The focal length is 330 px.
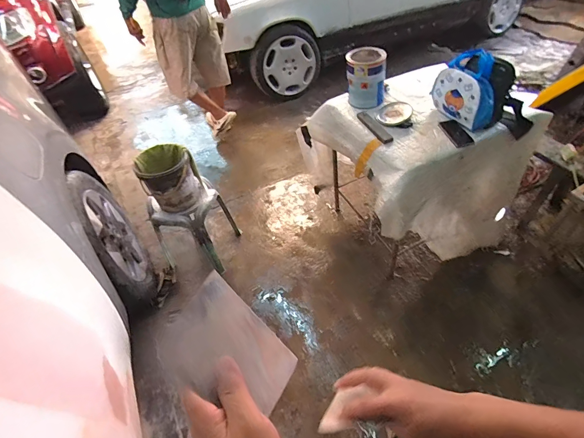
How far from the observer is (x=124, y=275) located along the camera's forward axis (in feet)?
4.999

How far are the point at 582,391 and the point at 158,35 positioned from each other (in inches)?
117.89

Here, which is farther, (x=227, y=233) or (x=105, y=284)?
(x=227, y=233)

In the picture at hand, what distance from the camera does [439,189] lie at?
1411mm

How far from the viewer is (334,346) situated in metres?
1.575

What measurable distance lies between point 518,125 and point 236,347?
1.468 meters

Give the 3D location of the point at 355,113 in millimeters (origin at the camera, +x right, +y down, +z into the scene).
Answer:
(283, -463, 1441)

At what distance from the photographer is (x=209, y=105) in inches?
104.52

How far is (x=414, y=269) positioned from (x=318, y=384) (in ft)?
2.584

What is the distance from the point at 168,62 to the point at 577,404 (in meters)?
2.923

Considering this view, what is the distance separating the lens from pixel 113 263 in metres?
1.469

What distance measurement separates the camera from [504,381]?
138.6cm

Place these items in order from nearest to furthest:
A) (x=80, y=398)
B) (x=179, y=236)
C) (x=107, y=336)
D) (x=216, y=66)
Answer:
1. (x=80, y=398)
2. (x=107, y=336)
3. (x=179, y=236)
4. (x=216, y=66)

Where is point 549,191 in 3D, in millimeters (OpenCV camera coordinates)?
(1660, -176, 2000)

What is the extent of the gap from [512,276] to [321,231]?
1079 mm

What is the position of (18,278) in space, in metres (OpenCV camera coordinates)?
(-0.636, 0.139, 0.849)

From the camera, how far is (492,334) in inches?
61.79

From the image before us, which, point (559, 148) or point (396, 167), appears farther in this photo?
point (559, 148)

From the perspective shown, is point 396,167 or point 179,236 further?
point 179,236

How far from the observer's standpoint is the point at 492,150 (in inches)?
51.43

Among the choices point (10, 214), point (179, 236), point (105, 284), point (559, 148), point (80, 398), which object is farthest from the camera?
point (179, 236)

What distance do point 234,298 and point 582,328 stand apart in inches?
74.26

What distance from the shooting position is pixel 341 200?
81.42 inches
